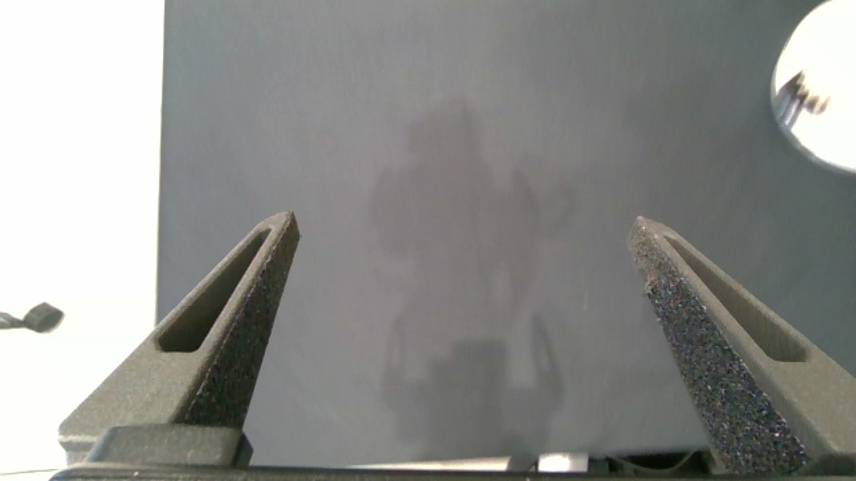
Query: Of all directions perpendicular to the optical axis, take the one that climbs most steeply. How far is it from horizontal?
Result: 12°
